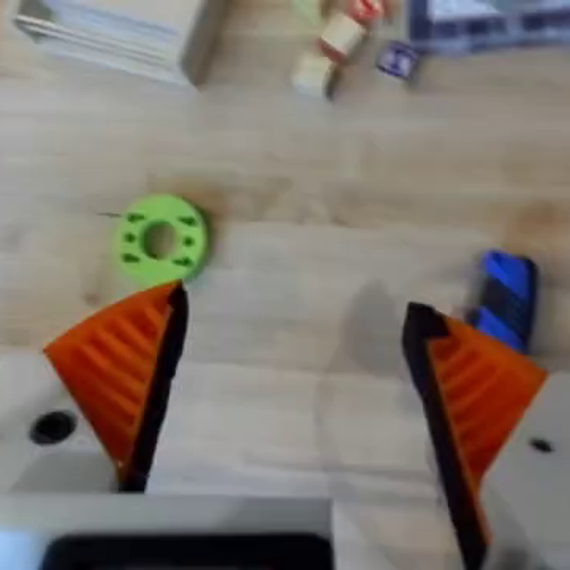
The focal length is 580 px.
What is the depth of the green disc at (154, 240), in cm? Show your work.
Real size ≈ 9.0 cm
Edge pixels: (114, 240), (208, 240)
Size in pixels = 208 − 114 = 94 px
Distance = focal length × real size / size in pixels = 580 × 9.0 / 94 = 55.5 cm
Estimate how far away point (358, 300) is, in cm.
52.6
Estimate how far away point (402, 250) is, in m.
0.524
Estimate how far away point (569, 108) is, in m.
0.513
